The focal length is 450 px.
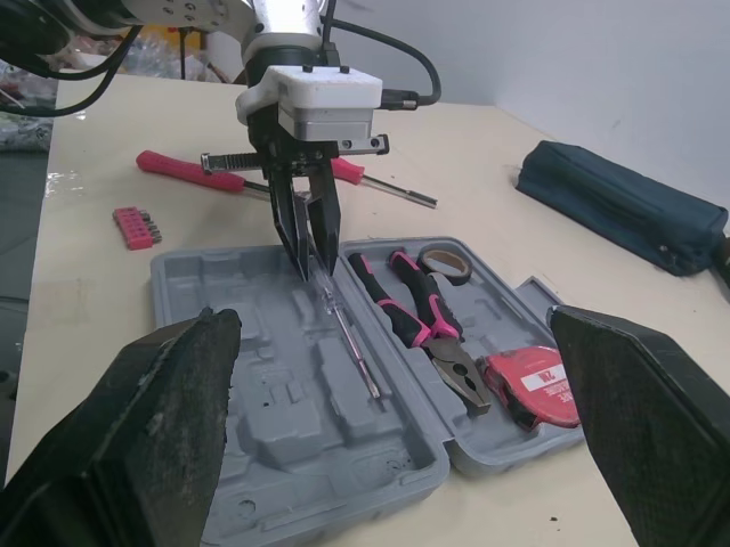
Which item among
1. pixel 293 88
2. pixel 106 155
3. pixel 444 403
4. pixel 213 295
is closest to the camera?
pixel 293 88

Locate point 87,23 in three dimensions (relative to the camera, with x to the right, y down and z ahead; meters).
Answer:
(-0.191, -0.166, 0.300)

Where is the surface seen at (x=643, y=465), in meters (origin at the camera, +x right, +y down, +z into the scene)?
(0.042, 0.030, 0.068)

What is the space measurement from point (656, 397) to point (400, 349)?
0.207 metres

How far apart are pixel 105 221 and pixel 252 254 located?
13.3 cm

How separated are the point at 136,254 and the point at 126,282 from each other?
33 mm

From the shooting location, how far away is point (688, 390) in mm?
61

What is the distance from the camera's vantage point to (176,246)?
1.102ft

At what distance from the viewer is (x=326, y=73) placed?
21.5cm

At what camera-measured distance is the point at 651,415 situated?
2.59 inches

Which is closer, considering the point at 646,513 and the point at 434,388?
the point at 646,513

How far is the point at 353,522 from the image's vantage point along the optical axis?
0.183 meters

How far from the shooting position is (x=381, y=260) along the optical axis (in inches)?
14.21

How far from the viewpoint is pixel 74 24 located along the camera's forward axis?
0.302 metres

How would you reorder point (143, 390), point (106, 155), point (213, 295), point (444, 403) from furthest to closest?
point (106, 155)
point (213, 295)
point (444, 403)
point (143, 390)

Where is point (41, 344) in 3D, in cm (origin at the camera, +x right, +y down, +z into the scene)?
(-18.0, 4.1, 24.2)

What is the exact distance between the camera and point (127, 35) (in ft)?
1.026

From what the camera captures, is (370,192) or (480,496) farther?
(370,192)

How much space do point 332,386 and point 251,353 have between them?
0.050 m

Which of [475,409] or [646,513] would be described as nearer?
[646,513]

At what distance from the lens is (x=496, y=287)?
350mm

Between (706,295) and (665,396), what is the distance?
49.5cm

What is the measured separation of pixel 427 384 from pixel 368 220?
219 millimetres
